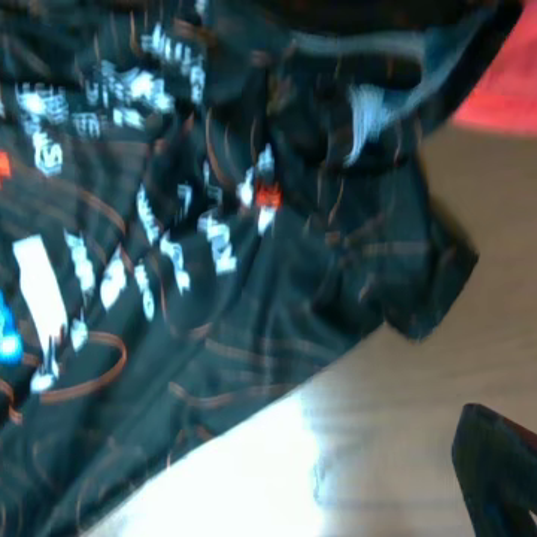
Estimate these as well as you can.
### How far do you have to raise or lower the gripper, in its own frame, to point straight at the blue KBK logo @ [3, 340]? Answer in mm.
It's 94 millimetres down.

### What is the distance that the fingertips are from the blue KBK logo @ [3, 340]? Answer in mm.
About 239 millimetres straight-line.

